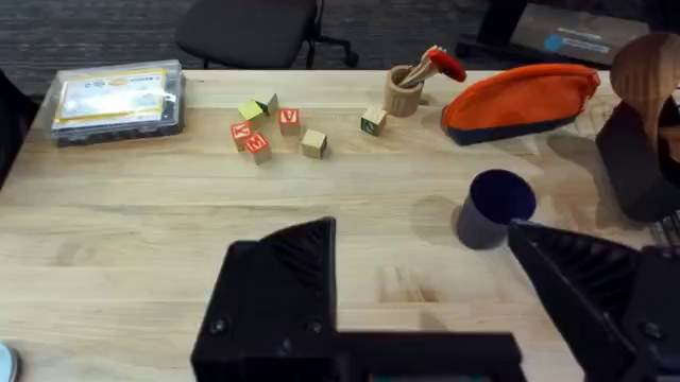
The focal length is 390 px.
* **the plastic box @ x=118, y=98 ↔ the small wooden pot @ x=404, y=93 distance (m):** 0.45
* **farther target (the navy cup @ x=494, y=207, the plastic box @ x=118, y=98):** plastic box
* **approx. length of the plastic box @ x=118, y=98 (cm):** 24
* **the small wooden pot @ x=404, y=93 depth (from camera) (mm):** 592
